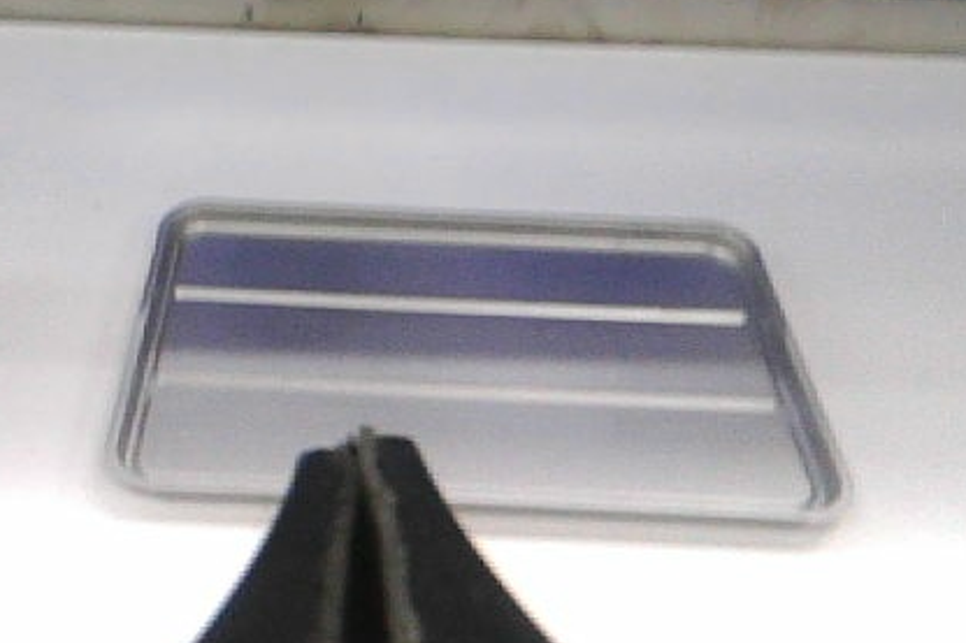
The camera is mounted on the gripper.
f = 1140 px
| lateral gap from the jaws to the shallow silver-grey metal tray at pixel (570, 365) (meters) | right by 0.078 |
| the shallow silver-grey metal tray offset from fingertips along pointing direction (meters) | 0.268 |
